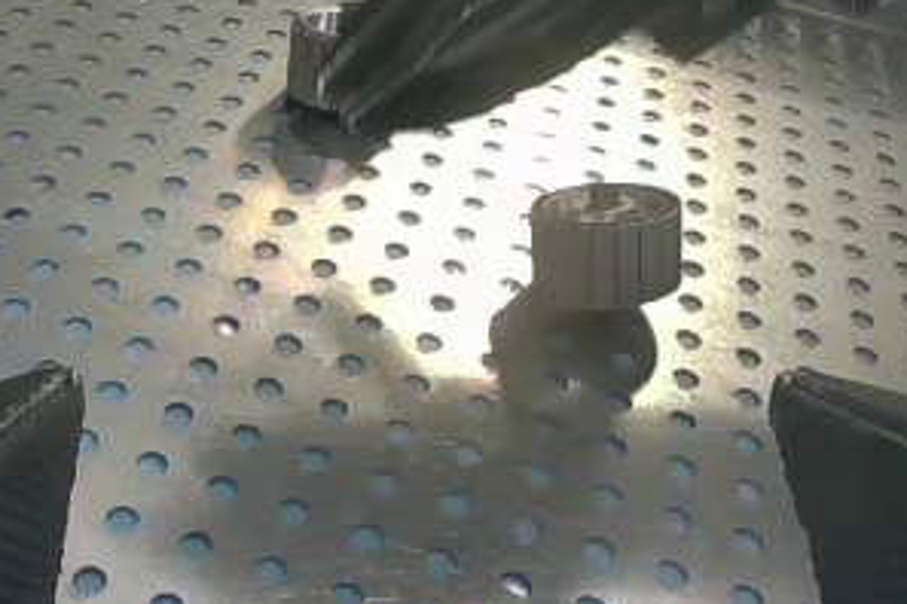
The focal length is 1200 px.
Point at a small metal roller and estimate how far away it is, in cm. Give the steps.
Location: (603, 236)
Edge pixels: (532, 247), (679, 247)
Span in pixels = 679 - 532 = 147 px
True span ≈ 3.5 cm
Distance from the camera = focal length × true span / span in pixels = 1200 × 3.5 / 147 = 28.6 cm
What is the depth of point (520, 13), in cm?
26.8
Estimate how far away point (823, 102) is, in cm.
38.0
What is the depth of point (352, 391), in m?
0.26
